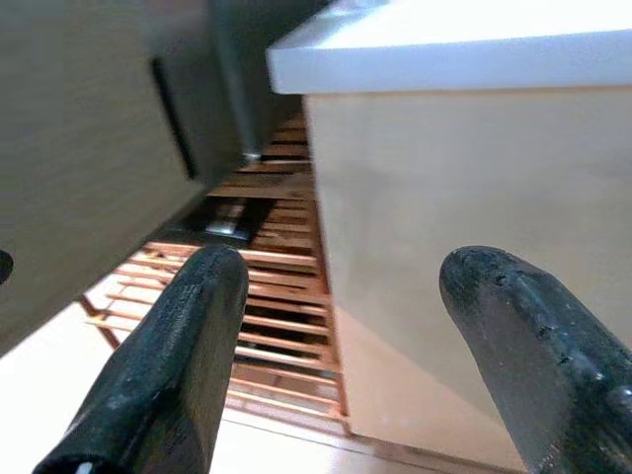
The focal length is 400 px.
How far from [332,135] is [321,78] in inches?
2.28

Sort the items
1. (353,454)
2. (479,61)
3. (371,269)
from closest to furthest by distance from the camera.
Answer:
1. (479,61)
2. (371,269)
3. (353,454)

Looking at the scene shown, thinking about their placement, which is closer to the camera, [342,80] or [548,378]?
[548,378]

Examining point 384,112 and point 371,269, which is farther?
point 371,269

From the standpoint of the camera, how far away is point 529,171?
0.33m

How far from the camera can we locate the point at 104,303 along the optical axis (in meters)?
0.92

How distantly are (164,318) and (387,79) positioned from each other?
0.953 feet

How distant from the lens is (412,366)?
0.59 meters

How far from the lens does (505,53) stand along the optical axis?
27.5cm

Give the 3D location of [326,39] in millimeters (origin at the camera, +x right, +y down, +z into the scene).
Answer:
(8, -164, 339)

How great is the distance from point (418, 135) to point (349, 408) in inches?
23.19

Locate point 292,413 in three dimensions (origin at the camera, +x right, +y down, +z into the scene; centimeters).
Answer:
(-5.7, 42.2, 92.7)

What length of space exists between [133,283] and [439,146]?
31.90 inches

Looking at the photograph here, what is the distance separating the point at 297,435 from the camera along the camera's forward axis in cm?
89.1

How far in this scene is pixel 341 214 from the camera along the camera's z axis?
43.2 centimetres

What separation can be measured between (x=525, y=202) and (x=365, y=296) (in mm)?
231

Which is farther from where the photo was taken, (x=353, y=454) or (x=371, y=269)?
(x=353, y=454)

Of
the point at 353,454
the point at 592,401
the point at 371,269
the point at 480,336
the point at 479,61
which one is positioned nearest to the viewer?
the point at 592,401

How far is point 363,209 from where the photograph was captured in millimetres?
417

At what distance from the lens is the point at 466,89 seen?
0.984ft

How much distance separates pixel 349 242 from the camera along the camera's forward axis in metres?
0.46

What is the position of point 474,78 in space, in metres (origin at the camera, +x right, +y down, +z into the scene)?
(0.115, -0.112, 0.291)

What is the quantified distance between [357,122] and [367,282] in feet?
0.70
